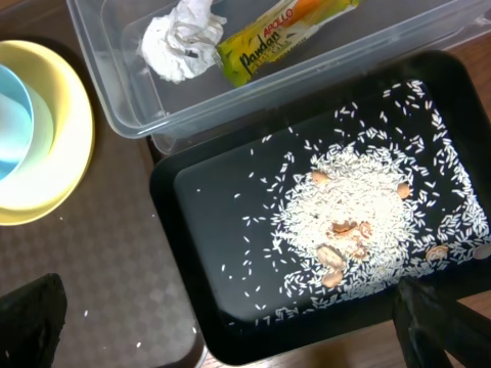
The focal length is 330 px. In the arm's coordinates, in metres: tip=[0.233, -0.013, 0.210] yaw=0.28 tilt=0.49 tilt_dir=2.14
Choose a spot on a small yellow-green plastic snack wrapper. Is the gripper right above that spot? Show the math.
Small yellow-green plastic snack wrapper: at (293, 20)
Where the gripper would land: (260, 229)
Error right in the picture ≈ 0.029 m
Error up in the picture ≈ 0.185 m
Picture right, in the arm's axes = (cos(yaw), sin(yaw)) = (cos(0.28), sin(0.28)) = (0.961, 0.276)
Picture up, in the arm's axes = (-sin(yaw), cos(yaw)) = (-0.276, 0.961)
Move = error right × picture right + error up × picture up = 0.029 × (0.961, 0.276) + 0.185 × (-0.276, 0.961) = (-0.023, 0.186) m
Target = tip + move = (0.233, -0.013) + (-0.023, 0.186) = (0.210, 0.173) m
Distance to move = √((-0.023)² + 0.186²) = 0.187 m
Lined up (within 0.02 m)? 0.187 ≥ 0.02, so no
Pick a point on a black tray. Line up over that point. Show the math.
Black tray: at (240, 346)
Where the gripper would land: (260, 229)
Error right in the picture ≈ -0.015 m
Error up in the picture ≈ -0.104 m
Picture right, in the arm's axes = (cos(yaw), sin(yaw)) = (cos(0.28), sin(0.28)) = (0.961, 0.276)
Picture up, in the arm's axes = (-sin(yaw), cos(yaw)) = (-0.276, 0.961)
Move = error right × picture right + error up × picture up = -0.015 × (0.961, 0.276) + (-0.104) × (-0.276, 0.961) = (0.014, -0.104) m
Target = tip + move = (0.233, -0.013) + (0.014, -0.104) = (0.247, -0.117) m
Distance to move = √(0.014² + (-0.104)²) = 0.105 m
Lined up before the move (within 0.02 m)? 0.105 ≥ 0.02, so no
